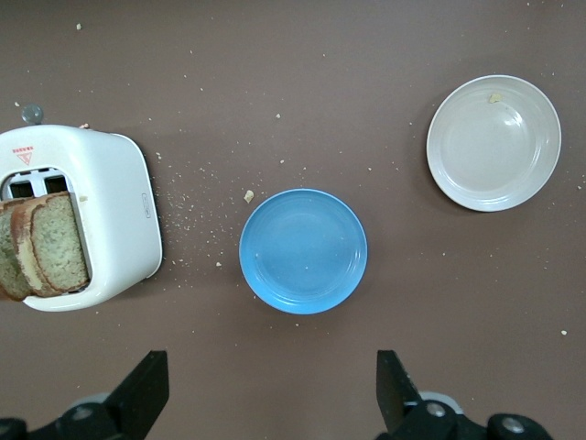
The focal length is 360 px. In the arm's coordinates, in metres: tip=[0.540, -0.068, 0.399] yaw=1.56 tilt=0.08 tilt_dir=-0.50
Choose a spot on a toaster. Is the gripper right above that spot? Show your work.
Toaster: at (101, 167)
Going straight down, the gripper lands at: (299, 222)
Gap right in the image ≈ -0.235 m
Gap up in the image ≈ 0.090 m
Image right, in the arm's axes = (cos(yaw), sin(yaw)) = (cos(1.56), sin(1.56)) = (0.011, 1.000)
Image up, in the arm's axes = (-sin(yaw), cos(yaw)) = (-1.000, 0.011)
Move = gap right × image right + gap up × image up = -0.235 × (0.011, 1.000) + 0.090 × (-1.000, 0.011) = (-0.093, -0.234) m
Target = tip + move = (0.540, -0.068) + (-0.093, -0.234) = (0.447, -0.302) m
Distance to move = √((-0.093)² + (-0.234)²) = 0.252 m
Lined up (within 0.02 m)? 0.252 ≥ 0.02, so no
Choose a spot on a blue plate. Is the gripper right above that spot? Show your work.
Blue plate: at (304, 238)
Going straight down, the gripper lands at: (299, 222)
Gap right in the image ≈ 0.008 m
Gap up in the image ≈ -0.026 m
Image right, in the arm's axes = (cos(yaw), sin(yaw)) = (cos(1.56), sin(1.56)) = (0.011, 1.000)
Image up, in the arm's axes = (-sin(yaw), cos(yaw)) = (-1.000, 0.011)
Move = gap right × image right + gap up × image up = 0.008 × (0.011, 1.000) + (-0.026) × (-1.000, 0.011) = (0.026, 0.008) m
Target = tip + move = (0.540, -0.068) + (0.026, 0.008) = (0.566, -0.060) m
Distance to move = √(0.026² + 0.008²) = 0.027 m
Lined up (within 0.02 m)? 0.027 ≥ 0.02, so no
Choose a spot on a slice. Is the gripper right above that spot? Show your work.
Slice: at (43, 228)
Going straight down, the gripper lands at: (299, 222)
Gap right in the image ≈ -0.258 m
Gap up in the image ≈ 0.028 m
Image right, in the arm's axes = (cos(yaw), sin(yaw)) = (cos(1.56), sin(1.56)) = (0.011, 1.000)
Image up, in the arm's axes = (-sin(yaw), cos(yaw)) = (-1.000, 0.011)
Move = gap right × image right + gap up × image up = -0.258 × (0.011, 1.000) + 0.028 × (-1.000, 0.011) = (-0.031, -0.258) m
Target = tip + move = (0.540, -0.068) + (-0.031, -0.258) = (0.509, -0.326) m
Distance to move = √((-0.031)² + (-0.258)²) = 0.260 m
Lined up (within 0.02 m)? 0.260 ≥ 0.02, so no
